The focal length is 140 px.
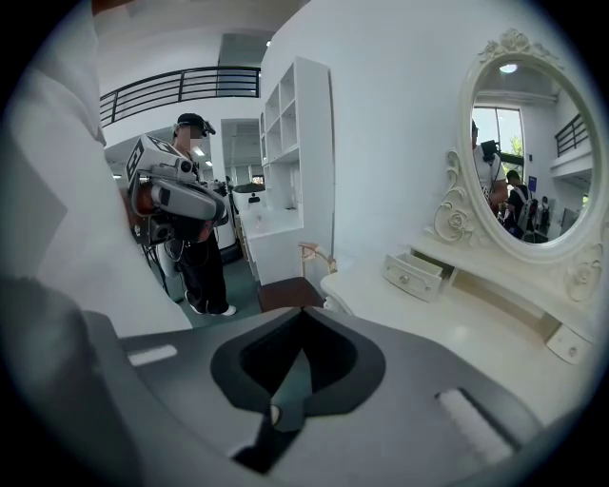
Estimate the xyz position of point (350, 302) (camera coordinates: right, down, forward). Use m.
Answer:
(0.128, 0.170, 0.365)

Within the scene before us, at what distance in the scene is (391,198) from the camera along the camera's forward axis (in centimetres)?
64.7

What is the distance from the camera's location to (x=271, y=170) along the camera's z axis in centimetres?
141.3

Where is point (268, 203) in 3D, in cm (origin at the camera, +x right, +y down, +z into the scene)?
(-42.8, -46.5, 169.2)

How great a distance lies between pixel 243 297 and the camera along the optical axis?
1417mm

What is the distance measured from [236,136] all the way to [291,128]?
2919 mm

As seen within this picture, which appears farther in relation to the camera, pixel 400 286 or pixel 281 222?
pixel 281 222

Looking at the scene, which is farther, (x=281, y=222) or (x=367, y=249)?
(x=281, y=222)

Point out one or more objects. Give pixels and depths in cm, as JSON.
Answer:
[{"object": "open drawer", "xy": [416, 273], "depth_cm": 34.8}]

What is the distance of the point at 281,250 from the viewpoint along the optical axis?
0.965 meters

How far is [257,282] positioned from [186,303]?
2.867ft

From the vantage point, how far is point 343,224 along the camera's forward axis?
3.401ft

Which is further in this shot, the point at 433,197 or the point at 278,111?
the point at 278,111

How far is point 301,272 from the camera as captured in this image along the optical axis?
1104mm

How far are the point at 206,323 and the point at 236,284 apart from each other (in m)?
0.589

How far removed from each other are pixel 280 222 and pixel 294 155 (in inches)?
21.76

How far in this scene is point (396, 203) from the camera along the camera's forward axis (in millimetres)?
629

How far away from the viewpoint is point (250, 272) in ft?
6.052
